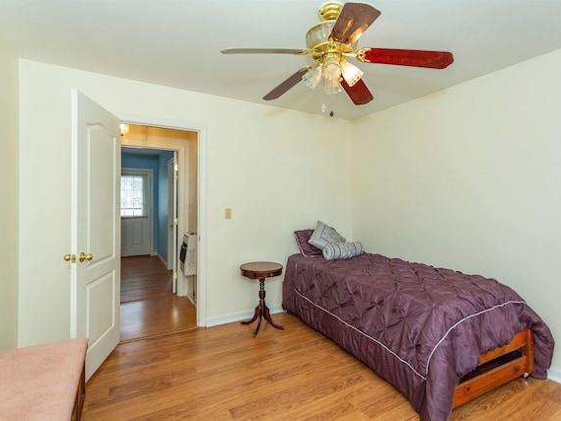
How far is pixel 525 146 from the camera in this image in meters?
2.21

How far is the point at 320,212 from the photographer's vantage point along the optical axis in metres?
3.73

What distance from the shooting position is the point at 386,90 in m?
2.81

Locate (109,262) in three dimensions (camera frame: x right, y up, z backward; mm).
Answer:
(-1410, -433, -2503)

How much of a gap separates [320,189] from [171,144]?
2.12m

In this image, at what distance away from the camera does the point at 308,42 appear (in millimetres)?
1599

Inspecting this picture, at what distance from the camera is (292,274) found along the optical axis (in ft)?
10.7

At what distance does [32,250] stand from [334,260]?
2.57 metres

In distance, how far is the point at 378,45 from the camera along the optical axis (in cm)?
200

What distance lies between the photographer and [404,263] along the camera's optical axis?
2.83m

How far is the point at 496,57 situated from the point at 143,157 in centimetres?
679

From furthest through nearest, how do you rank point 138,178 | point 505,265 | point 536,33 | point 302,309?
point 138,178 > point 302,309 > point 505,265 > point 536,33

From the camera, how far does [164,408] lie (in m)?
1.88

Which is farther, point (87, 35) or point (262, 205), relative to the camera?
point (262, 205)

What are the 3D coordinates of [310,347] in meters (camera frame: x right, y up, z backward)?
(0.27, -1.22, -2.62)

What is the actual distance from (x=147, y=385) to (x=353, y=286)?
1.67 meters

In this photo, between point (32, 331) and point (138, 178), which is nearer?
point (32, 331)

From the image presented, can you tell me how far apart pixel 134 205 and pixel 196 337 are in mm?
5137

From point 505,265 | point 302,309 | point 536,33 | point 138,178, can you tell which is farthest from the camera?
point 138,178

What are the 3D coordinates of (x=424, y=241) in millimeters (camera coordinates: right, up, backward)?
(1486, -314, -3001)

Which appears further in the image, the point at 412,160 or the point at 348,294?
the point at 412,160

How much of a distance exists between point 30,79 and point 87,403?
2.38 m

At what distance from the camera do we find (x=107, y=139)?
2.42 m
